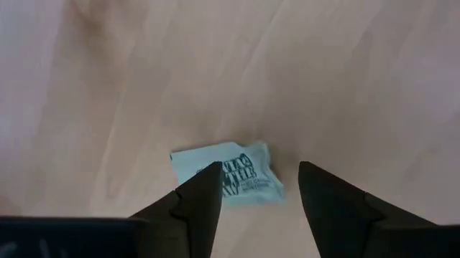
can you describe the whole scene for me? a small, pale, slightly crumpled packet with dark printing on it lies on a light wood-look surface. two dark gripper fingers reach in from the bottom of the view, on either side of the packet. the picture is a bit blurry and there's nothing else on the surface in view.
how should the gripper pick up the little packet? gently pinch it by its sides
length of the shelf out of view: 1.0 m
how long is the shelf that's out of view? 1.0 m
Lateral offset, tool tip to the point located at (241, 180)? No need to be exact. Left by 6 mm
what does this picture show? a gripper's two dark fingers are near a small pale packet with dark printing on a light wood-look surface.
